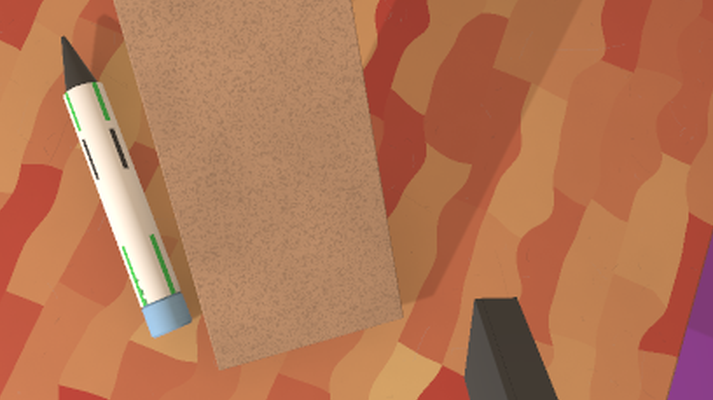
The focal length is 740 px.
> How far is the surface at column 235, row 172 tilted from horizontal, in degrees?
About 32°.
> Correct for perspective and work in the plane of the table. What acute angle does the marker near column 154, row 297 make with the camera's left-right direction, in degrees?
About 67°.
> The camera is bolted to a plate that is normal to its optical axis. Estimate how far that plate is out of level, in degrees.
About 11°.
